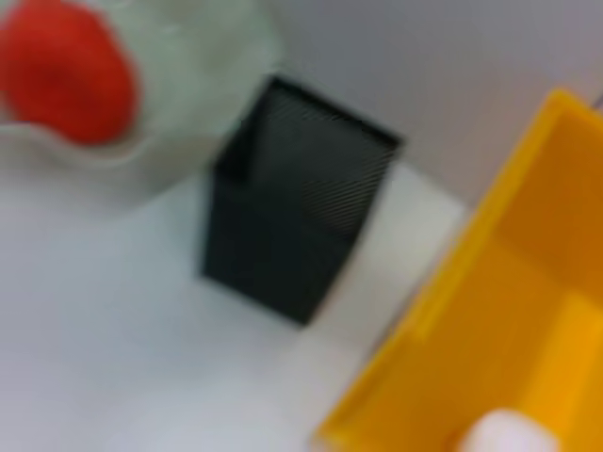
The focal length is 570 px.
<question>For this image, determine the depth of the orange near (61, 70).</question>
<answer>30.3 centimetres.</answer>
<question>More than 70 centimetres between the camera and the point at (189, 205)?</question>
<answer>No.</answer>
<question>Does the camera see the point at (518, 271) from a shorter distance than the point at (77, 368)?</question>
<answer>No.</answer>
<question>I want to know how far the point at (518, 271) is from the orange near (61, 70).</question>
<answer>30.7 centimetres.</answer>
<question>Less than 50 centimetres between the lens and the point at (172, 283)?</question>
<answer>Yes.</answer>
